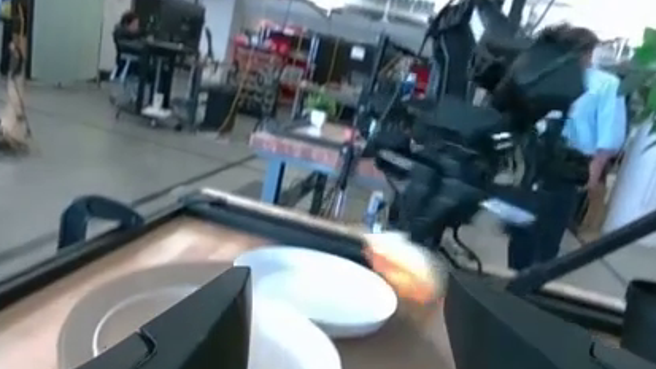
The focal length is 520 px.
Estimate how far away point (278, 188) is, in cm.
209.8
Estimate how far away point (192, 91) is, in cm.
539.7
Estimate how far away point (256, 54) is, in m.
5.182
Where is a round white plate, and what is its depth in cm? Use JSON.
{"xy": [339, 295], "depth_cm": 60.8}
